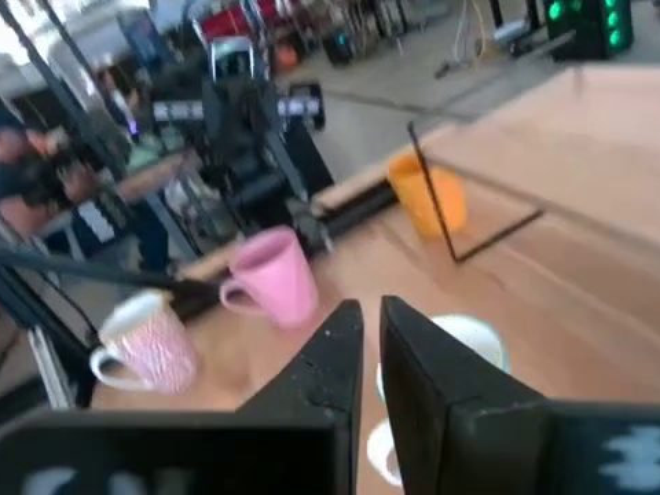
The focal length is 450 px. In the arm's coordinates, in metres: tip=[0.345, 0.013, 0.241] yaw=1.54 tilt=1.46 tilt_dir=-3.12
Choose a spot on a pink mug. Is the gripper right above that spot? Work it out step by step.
Pink mug: at (270, 267)
Where the gripper would land: below the picture
Offset right in the picture ≈ -0.144 m
Offset up in the picture ≈ 0.356 m
Picture right, in the arm's axes = (cos(yaw), sin(yaw)) = (cos(1.54), sin(1.54)) = (0.031, 1.000)
Picture up, in the arm's axes = (-sin(yaw), cos(yaw)) = (-1.000, 0.031)
Move = offset right × picture right + offset up × picture up = -0.144 × (0.031, 1.000) + 0.356 × (-1.000, 0.031) = (-0.360, -0.133) m
Goal = tip + move = (0.345, 0.013) + (-0.360, -0.133) = (-0.015, -0.120) m
Length of the move = √((-0.360)² + (-0.133)²) = 0.384 m
Lined up (within 0.02 m)? 0.384 ≥ 0.02, so no
